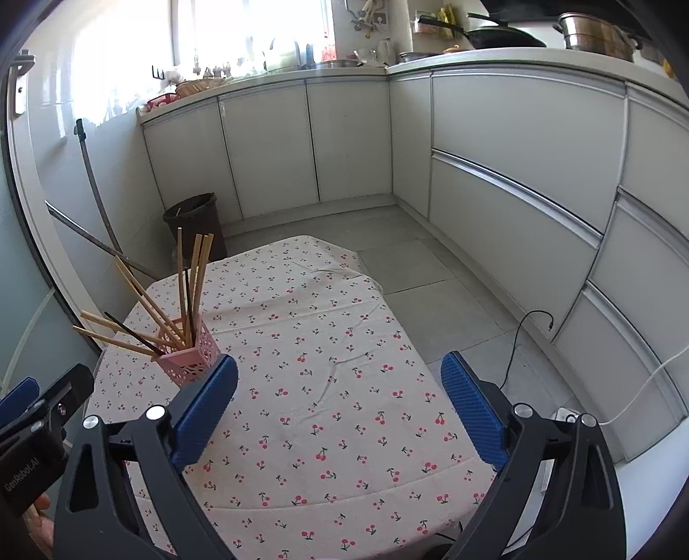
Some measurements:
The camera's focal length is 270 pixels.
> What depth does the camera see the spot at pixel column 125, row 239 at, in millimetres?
734 mm.
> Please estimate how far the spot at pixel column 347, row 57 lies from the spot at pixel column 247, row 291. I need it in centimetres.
163.3 cm.
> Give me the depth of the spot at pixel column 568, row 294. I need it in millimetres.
449 mm.
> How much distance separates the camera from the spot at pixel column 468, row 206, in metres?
0.781 m.
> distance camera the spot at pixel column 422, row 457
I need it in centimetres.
24.9 cm.
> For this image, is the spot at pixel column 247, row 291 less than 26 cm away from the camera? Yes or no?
No.
